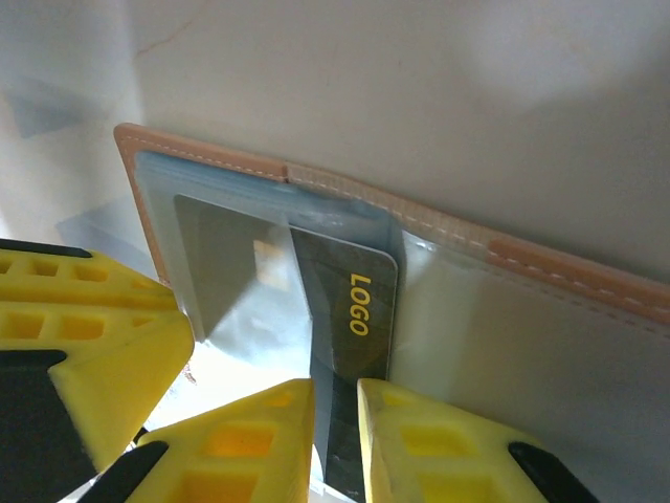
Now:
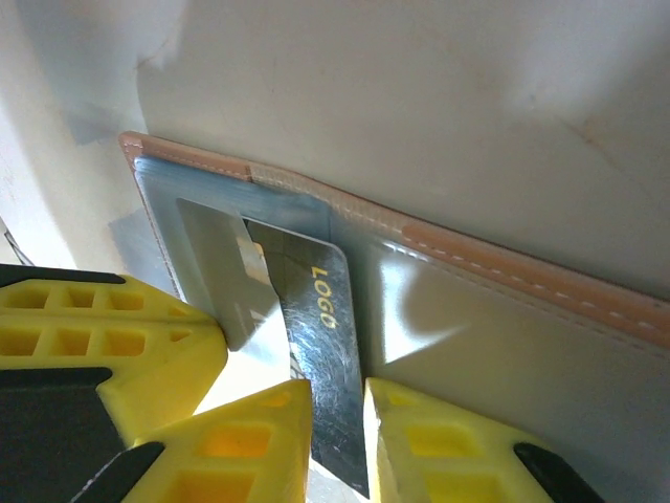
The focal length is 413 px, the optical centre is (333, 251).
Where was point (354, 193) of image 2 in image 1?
[419, 201]
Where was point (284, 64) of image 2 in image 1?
[350, 56]
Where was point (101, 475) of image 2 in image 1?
on the gripper
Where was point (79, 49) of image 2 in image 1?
[60, 26]
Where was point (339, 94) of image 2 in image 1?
[420, 93]
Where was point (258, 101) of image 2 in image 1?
[307, 95]
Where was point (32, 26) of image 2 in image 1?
out of view
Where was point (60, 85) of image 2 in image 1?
[27, 67]
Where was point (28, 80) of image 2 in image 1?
out of view
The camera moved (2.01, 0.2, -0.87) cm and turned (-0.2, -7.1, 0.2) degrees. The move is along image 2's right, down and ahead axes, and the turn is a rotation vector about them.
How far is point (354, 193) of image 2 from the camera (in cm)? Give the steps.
Same point in image 1: (419, 201)
Lens distortion: small
Corrected for the turn = (419, 201) rotated by (0.2, 7.1, -0.2) degrees = (474, 197)
Disparity in x = 474 - 354 = 120 px
Pixels from centre = 474 - 333 = 141 px
Depth = (focal length * move right - pixels from centre * move ahead) / disparity = (413 * 2.01 - 141 * (-0.87)) / 120 = (830.13 - (-122.67)) / 120 = 952.8 / 120 = 7.9 cm
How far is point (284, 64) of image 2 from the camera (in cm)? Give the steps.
Same point in image 1: (350, 56)
Lens distortion: small
Corrected for the turn = (350, 56) rotated by (0.2, 7.1, -0.2) degrees = (401, 52)
Disparity in x = 401 - 284 = 117 px
Pixels from centre = 401 - 333 = 68 px
Depth = (focal length * move right - pixels from centre * move ahead) / disparity = (413 * 2.01 - 68 * (-0.87)) / 117 = (830.13 - (-59.16)) / 117 = 889.29 / 117 = 7.6 cm
